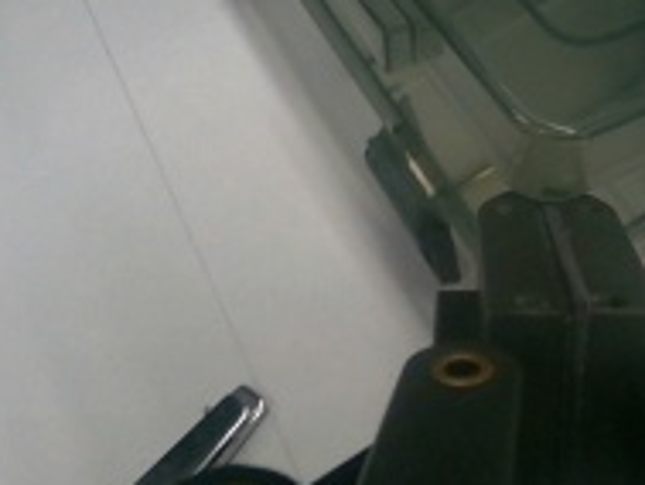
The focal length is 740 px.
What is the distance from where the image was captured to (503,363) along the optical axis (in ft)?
0.234

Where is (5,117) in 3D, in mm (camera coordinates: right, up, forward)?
(-92, 37, 240)

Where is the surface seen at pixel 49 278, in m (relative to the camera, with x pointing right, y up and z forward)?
(-0.068, -0.009, 0.208)

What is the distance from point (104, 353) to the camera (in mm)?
192

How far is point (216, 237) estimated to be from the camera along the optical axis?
0.196m

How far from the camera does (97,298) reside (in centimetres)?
20.0

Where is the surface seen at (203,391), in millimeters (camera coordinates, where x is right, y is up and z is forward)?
(-26, -34, 179)

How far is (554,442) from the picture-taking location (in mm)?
77

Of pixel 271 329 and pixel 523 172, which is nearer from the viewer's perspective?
pixel 523 172

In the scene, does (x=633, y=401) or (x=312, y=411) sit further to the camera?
(x=312, y=411)

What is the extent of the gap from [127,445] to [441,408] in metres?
0.129

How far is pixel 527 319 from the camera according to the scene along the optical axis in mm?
76

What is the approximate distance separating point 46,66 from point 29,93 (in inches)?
0.41

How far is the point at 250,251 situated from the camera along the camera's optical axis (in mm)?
191

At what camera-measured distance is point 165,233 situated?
0.202 m

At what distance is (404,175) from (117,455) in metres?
0.096

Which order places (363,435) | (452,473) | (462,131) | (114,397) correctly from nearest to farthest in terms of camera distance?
(452,473)
(462,131)
(363,435)
(114,397)

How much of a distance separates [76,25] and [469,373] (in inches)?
8.42

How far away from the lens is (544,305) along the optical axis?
0.077 metres

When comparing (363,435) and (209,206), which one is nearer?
(363,435)

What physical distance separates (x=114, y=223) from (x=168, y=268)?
0.90 inches

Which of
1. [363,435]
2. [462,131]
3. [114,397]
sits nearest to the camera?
[462,131]

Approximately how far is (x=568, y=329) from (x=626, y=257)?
0.015 meters
